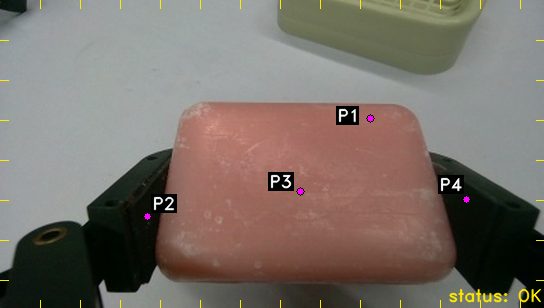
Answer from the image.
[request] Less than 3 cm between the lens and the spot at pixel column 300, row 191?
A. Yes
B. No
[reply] B.
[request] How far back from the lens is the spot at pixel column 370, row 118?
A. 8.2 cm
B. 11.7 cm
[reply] A.
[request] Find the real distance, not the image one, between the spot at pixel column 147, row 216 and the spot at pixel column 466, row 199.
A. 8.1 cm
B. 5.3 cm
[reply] A.
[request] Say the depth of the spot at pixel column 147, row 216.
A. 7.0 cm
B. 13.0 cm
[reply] A.
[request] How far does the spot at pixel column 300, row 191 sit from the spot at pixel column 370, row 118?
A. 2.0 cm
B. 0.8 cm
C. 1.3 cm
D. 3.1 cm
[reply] D.
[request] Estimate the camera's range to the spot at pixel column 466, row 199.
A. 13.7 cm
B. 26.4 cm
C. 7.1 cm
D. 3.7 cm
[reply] C.
